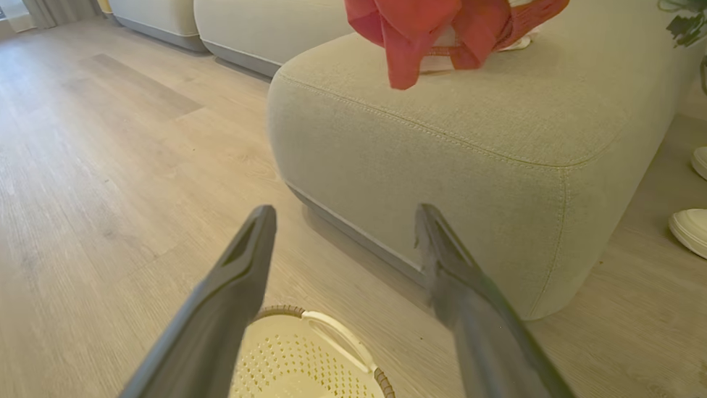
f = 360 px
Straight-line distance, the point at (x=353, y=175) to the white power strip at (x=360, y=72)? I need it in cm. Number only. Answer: Not in view
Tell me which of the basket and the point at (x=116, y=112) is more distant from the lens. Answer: point at (x=116, y=112)
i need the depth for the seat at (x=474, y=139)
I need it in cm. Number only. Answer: 39.0
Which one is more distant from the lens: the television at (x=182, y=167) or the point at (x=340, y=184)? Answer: Not in the image
